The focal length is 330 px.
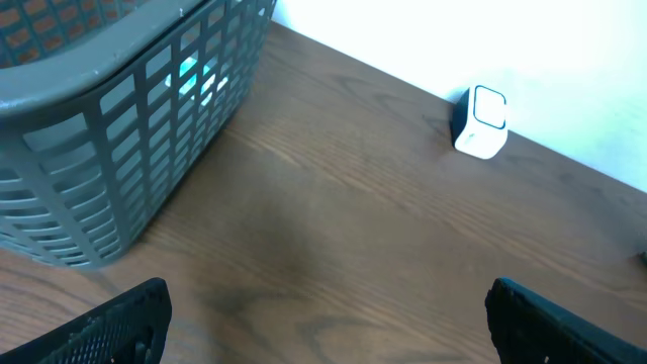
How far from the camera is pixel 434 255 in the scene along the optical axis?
0.478 m

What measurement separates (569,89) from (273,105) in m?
0.585

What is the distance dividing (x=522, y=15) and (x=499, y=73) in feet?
0.366

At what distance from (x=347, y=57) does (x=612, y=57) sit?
19.30 inches

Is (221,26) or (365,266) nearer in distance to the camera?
(221,26)

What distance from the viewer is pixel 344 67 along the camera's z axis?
2.226 ft

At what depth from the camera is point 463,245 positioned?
50.7 centimetres

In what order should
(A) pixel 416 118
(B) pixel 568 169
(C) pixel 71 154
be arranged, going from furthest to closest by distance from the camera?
(B) pixel 568 169
(A) pixel 416 118
(C) pixel 71 154

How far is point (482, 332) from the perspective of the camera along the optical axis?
43.3 centimetres

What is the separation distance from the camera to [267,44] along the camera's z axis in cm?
63.9

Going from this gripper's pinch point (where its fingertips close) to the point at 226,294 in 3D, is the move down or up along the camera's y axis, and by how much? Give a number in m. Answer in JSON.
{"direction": "down", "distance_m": 0.090}

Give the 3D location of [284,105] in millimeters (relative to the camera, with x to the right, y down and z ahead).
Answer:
(-72, -130, 556)

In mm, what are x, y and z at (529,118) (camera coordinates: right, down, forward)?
(443, -139, 714)

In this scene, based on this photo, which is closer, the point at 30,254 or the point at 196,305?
the point at 30,254

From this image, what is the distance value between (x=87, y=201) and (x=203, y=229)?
17.6 centimetres

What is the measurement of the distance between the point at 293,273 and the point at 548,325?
34.9 centimetres

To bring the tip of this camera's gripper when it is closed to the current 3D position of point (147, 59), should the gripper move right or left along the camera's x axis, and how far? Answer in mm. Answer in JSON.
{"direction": "left", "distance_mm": 97}

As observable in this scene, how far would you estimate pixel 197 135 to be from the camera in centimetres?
36.4

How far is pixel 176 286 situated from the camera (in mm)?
347

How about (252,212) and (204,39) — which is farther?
(252,212)

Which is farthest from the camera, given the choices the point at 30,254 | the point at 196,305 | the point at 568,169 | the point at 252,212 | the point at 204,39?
the point at 568,169

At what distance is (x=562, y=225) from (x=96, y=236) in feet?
2.362

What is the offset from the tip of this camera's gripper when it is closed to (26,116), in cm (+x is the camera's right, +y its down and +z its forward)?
(-12.2, -6.1, 3.8)

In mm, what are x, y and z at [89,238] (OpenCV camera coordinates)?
(-190, 45, 260)

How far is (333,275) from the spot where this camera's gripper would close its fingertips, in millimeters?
326

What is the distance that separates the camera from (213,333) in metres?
0.334

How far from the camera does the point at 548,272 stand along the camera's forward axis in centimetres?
53.2
